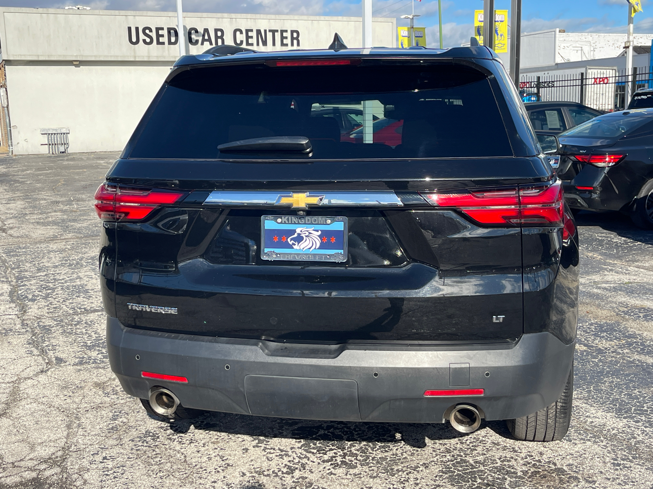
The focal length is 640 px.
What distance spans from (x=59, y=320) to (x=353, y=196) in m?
3.78

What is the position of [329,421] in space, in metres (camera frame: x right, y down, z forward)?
(0.02, 0.94, 3.39)

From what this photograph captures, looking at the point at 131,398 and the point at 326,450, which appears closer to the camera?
the point at 326,450

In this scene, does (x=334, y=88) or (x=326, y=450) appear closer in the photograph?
(x=334, y=88)

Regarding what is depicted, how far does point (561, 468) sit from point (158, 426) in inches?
79.2

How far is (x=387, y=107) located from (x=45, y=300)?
4.42 m

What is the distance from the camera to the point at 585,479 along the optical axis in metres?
2.79

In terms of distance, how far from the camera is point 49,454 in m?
3.10

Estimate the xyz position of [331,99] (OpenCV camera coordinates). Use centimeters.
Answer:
(2, -60, 262)

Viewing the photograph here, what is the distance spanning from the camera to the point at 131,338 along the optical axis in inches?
104

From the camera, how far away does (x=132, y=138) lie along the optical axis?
2.76m

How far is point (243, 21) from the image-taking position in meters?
32.4

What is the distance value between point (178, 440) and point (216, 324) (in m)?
1.04

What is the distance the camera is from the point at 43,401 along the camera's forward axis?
3721 mm

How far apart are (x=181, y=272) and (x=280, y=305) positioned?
0.43m

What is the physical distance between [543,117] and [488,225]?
10.8m

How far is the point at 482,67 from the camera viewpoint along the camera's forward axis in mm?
2568

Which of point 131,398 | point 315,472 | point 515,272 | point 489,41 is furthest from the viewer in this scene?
point 489,41

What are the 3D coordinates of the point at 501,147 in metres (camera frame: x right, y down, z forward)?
(0.66, -0.37, 2.40)

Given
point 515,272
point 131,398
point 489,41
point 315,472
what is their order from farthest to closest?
point 489,41, point 131,398, point 315,472, point 515,272

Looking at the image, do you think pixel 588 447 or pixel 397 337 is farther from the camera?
pixel 588 447

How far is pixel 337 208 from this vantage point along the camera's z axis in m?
2.37

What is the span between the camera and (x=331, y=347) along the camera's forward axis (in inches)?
95.8
